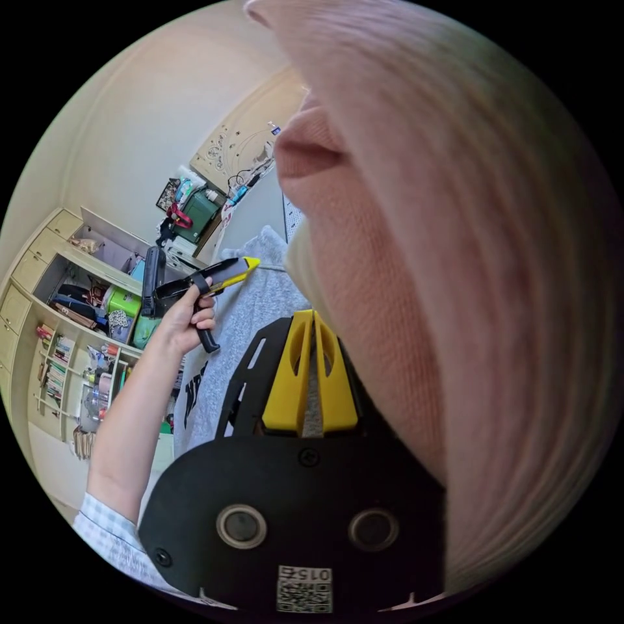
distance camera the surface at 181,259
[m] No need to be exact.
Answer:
2.3 metres
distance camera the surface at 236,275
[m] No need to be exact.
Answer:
0.5 metres
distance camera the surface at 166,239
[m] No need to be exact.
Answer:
2.1 metres
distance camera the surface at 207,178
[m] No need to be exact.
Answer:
1.9 metres
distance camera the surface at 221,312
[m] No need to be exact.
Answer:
0.6 metres
